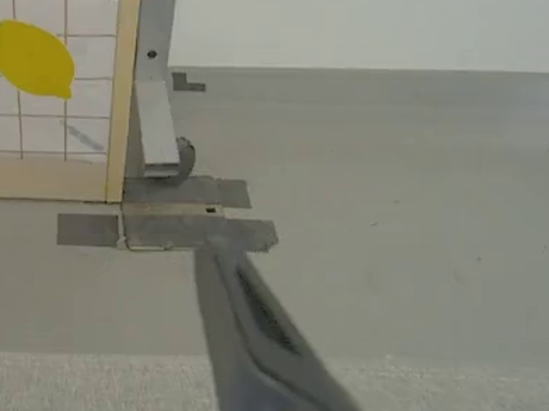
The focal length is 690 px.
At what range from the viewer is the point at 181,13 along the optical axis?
86.3 centimetres

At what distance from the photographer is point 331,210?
0.880m

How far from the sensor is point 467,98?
1048mm

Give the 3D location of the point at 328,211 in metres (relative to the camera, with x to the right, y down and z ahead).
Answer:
(0.058, 0.007, 0.875)

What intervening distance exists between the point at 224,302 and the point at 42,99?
0.645 meters

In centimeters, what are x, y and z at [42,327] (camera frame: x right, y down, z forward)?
(-22.7, 12.7, 67.6)

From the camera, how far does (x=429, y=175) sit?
3.137 ft

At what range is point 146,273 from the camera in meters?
0.751

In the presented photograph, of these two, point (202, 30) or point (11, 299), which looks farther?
point (202, 30)

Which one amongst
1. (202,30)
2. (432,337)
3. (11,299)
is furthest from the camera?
(202,30)

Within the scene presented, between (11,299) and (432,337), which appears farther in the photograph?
(432,337)

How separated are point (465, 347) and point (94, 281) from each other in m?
0.370

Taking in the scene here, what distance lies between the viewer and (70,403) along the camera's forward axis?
25.7 centimetres

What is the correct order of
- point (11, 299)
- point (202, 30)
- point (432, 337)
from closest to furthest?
point (11, 299) → point (432, 337) → point (202, 30)

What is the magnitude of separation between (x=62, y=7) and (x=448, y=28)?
520mm

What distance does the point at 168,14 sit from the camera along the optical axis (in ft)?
2.782

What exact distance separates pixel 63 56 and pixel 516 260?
541mm

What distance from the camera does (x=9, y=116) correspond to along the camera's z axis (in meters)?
0.697

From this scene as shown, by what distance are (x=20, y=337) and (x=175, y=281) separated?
17.8cm

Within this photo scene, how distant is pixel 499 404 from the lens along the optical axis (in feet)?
1.046

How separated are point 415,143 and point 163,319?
445 millimetres

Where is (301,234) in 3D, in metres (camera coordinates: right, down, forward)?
(0.028, 0.032, 0.840)
